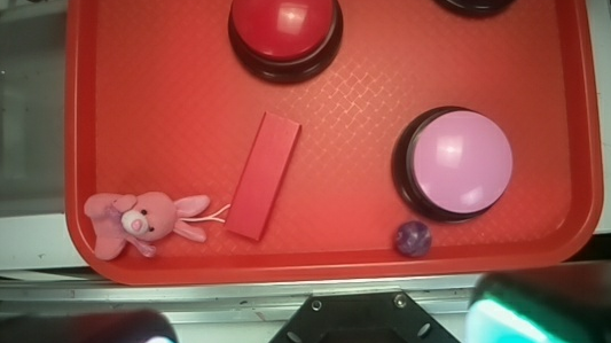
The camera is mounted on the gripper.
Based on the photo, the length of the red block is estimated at 9.0 cm.
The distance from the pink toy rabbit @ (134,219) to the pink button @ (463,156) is 22.8 cm.
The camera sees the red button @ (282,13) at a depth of 25.6 cm.
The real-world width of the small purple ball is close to 2.5 cm.
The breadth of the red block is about 2.8 cm.
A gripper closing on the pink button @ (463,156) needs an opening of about 7.1 cm.
